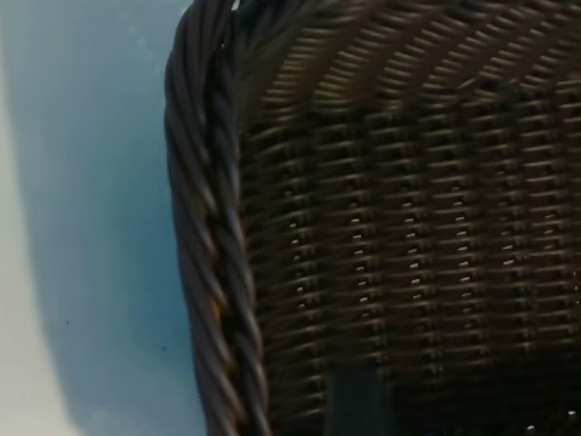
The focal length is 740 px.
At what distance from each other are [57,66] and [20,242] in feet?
0.171

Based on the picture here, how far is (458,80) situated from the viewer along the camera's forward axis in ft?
0.772

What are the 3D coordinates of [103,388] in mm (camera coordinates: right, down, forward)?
(-56, 51, 222)

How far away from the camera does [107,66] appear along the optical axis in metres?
0.216

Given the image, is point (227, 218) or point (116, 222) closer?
point (227, 218)

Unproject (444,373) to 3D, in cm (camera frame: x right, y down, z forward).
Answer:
(5.3, 5.3, 26.3)

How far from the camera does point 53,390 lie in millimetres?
216

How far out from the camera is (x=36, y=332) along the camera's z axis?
0.699ft

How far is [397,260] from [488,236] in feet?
0.120

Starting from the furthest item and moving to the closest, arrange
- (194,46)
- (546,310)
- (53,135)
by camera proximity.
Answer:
(546,310), (53,135), (194,46)

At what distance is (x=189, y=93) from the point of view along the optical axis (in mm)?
157

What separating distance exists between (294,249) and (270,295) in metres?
0.016

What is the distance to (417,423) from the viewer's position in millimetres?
261

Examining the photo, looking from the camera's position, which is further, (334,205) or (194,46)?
(334,205)

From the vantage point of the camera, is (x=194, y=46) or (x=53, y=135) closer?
(x=194, y=46)

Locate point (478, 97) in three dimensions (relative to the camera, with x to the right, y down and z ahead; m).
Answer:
(0.063, -0.040, 0.249)

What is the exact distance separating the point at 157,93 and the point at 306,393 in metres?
0.107

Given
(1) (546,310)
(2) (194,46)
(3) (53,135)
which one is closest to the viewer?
(2) (194,46)

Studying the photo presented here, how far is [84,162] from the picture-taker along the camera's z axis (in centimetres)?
21.5

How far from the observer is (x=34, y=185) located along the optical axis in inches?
8.26

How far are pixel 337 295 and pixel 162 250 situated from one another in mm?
59

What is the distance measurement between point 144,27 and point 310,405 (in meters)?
0.131

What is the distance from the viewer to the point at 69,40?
8.31 inches
